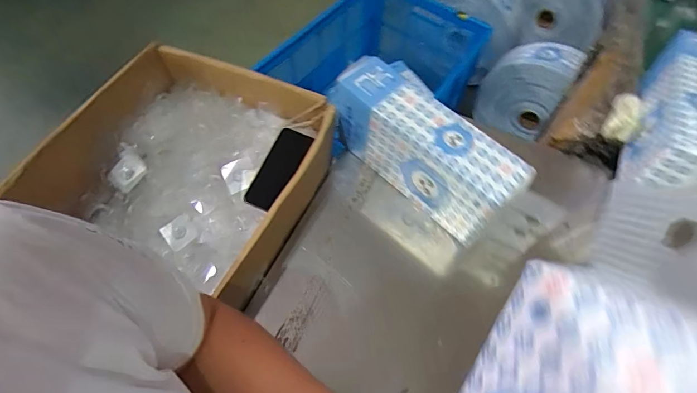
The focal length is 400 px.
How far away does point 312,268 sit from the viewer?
0.650m

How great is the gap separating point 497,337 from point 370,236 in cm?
44.5

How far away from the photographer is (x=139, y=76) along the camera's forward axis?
738mm

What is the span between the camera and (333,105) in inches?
27.51

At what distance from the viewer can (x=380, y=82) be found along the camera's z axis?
651mm

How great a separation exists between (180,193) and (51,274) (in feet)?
1.631

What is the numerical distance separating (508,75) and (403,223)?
1.151m

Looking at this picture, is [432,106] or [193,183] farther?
[193,183]

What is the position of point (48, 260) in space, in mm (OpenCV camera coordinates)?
(-169, 36, 223)

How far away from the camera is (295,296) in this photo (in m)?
0.620

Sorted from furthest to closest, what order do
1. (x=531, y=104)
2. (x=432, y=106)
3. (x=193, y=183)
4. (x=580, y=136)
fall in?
(x=531, y=104) > (x=580, y=136) > (x=193, y=183) > (x=432, y=106)

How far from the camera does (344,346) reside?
600 millimetres

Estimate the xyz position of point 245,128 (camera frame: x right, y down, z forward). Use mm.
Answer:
(-196, -129, 754)

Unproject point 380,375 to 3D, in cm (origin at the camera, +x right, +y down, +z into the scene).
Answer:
(4.8, 26.6, 59.1)

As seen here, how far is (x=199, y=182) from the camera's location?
69.4cm

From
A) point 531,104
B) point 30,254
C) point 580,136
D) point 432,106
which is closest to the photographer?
point 30,254

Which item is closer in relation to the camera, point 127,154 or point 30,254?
point 30,254

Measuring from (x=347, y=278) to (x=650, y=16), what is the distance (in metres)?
1.374

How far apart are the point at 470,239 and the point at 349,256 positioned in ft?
0.674

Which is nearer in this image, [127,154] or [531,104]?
[127,154]

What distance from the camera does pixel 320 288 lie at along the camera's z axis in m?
0.635

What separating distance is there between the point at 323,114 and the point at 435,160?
0.235m

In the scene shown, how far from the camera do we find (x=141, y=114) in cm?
75.3
